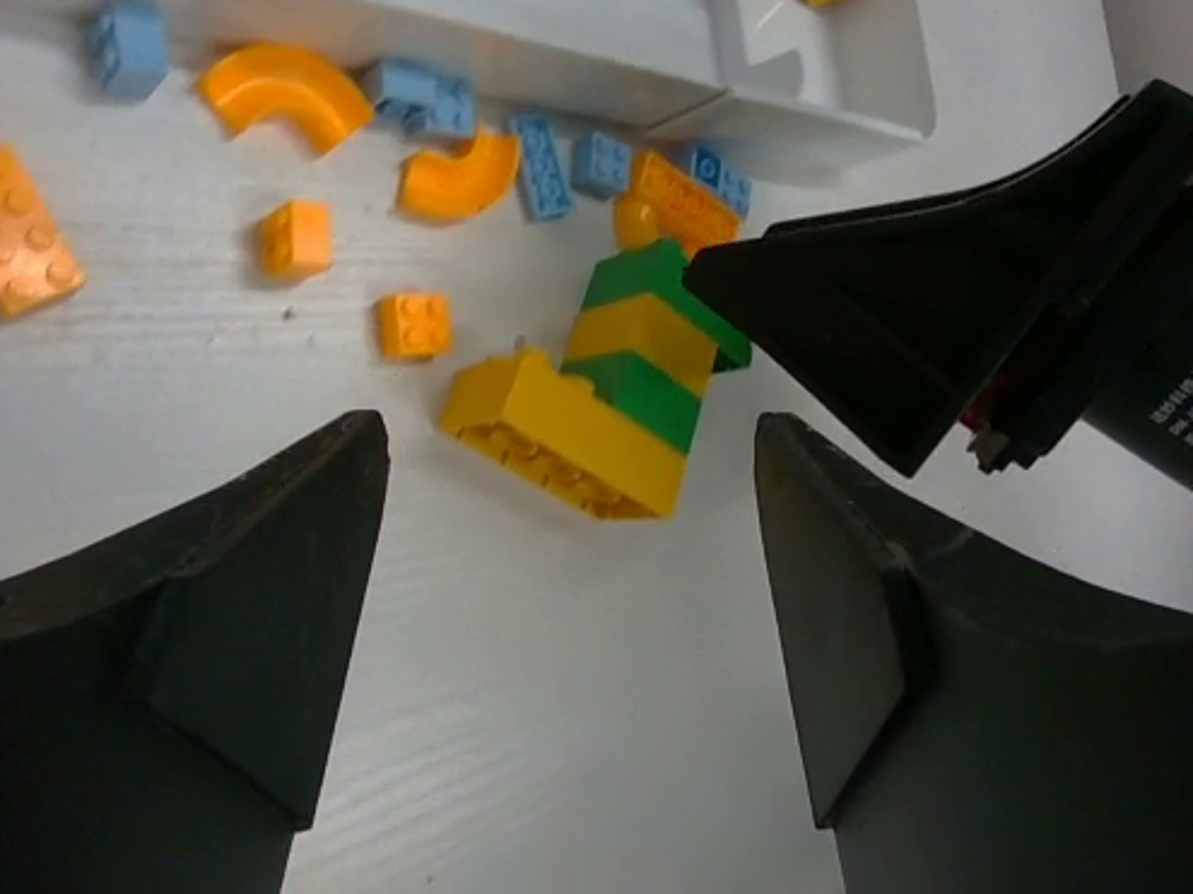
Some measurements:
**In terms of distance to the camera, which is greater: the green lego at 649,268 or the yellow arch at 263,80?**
the green lego

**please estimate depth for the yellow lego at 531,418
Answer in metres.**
approximately 0.239 metres

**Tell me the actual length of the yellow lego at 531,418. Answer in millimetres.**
approximately 69 millimetres

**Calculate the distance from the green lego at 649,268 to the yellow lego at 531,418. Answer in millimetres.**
approximately 66 millimetres

